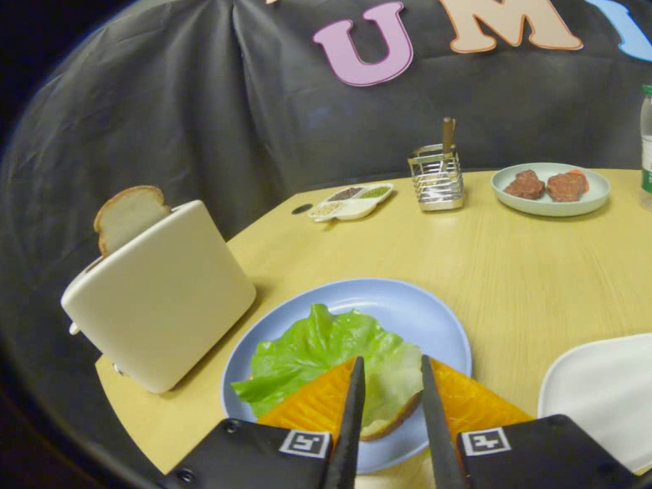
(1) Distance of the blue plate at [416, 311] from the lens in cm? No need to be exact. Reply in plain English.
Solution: Estimated at 23 cm.
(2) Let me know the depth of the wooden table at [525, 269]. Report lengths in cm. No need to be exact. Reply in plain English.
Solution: Around 23 cm.
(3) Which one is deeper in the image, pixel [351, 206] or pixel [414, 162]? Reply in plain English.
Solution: Probably pixel [351, 206].
